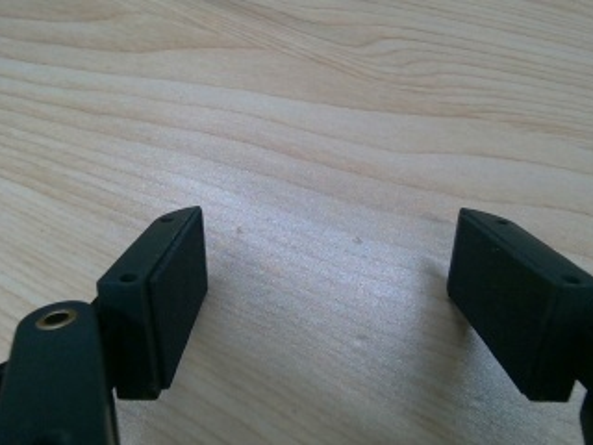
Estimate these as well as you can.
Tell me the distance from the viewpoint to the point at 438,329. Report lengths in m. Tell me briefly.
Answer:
The point at 438,329 sits 0.101 meters from the camera.
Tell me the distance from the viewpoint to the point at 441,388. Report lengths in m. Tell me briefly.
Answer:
The point at 441,388 sits 0.095 meters from the camera.
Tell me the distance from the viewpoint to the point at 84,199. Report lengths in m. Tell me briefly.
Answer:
The point at 84,199 sits 0.118 meters from the camera.
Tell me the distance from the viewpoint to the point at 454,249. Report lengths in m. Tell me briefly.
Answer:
The point at 454,249 sits 0.090 meters from the camera.
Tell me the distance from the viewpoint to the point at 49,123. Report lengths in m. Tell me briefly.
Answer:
The point at 49,123 sits 0.132 meters from the camera.
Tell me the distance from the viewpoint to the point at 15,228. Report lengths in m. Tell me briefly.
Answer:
The point at 15,228 sits 0.113 meters from the camera.
